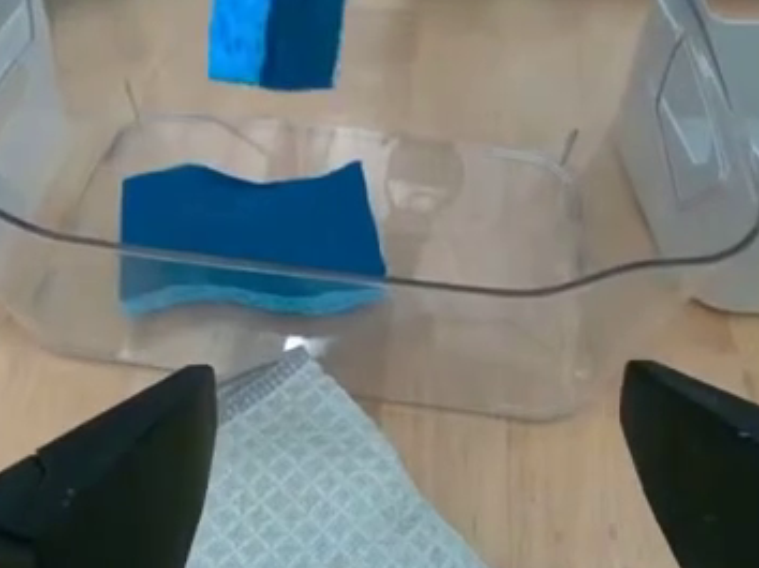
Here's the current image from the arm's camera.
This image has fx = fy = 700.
The bin at (496, 226) lies ahead of the gripper tips, along the gripper axis, by 20.9 cm.
The up/down move of the end effector in its own frame that lines it up with the grey cloth at (329, 502) is 8.7 cm down.
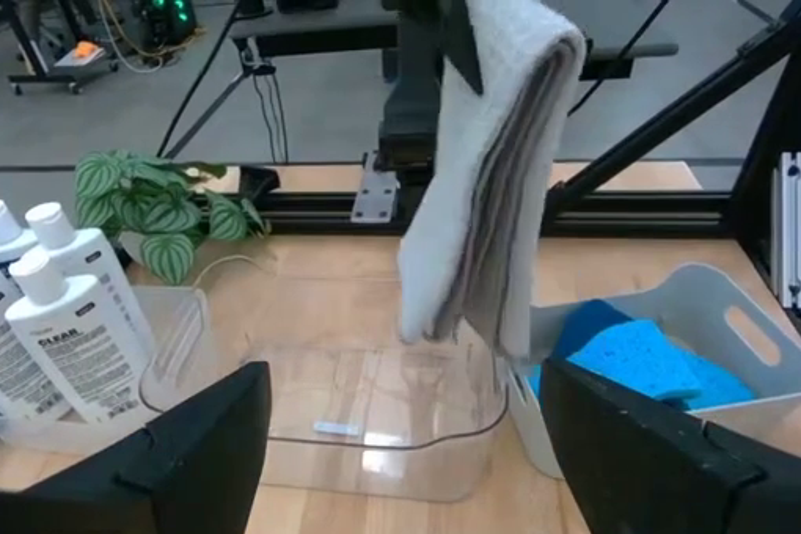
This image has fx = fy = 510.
The grey cloth at (487, 173) lies ahead of the gripper tips, along the gripper axis, by 15.1 cm.
The up/down move of the end effector in its own frame that lines it up with the grey cloth at (487, 173) is 2.4 cm up.
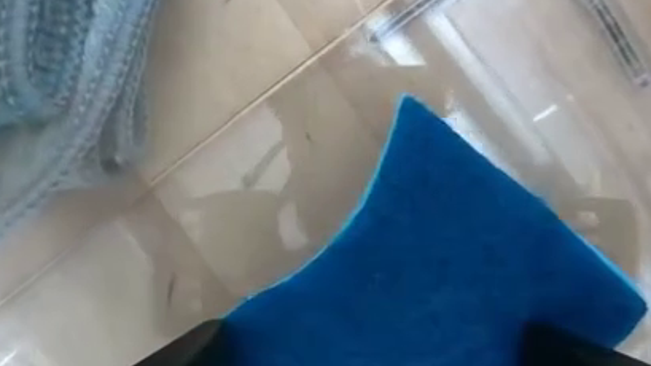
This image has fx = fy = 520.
The up/down move of the end effector in its own frame that lines it up with the blue sponge at (417, 331) is 0.5 cm up.
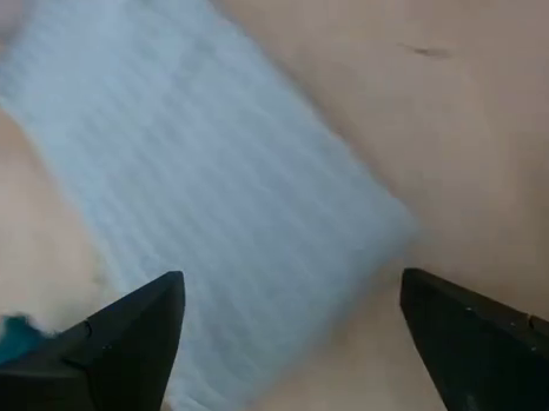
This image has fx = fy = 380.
The up/down move of the end effector in its own frame that lines it up with the blurred grey cloth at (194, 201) is 1.2 cm up.
